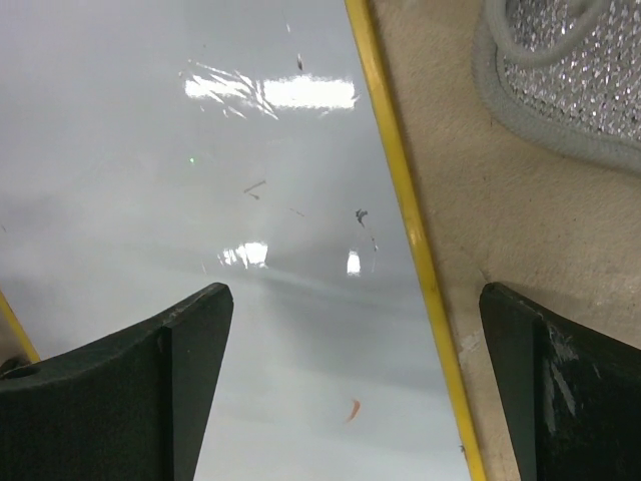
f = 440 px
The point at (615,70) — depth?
It's about 11.2cm away.
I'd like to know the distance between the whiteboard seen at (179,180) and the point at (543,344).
Close to 13.7cm.
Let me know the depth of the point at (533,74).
Its depth is about 11.9cm.
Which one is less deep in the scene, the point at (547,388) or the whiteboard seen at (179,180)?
That would be the point at (547,388).
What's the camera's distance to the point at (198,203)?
17.1cm, roughly.
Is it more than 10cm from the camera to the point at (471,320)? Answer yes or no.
Yes
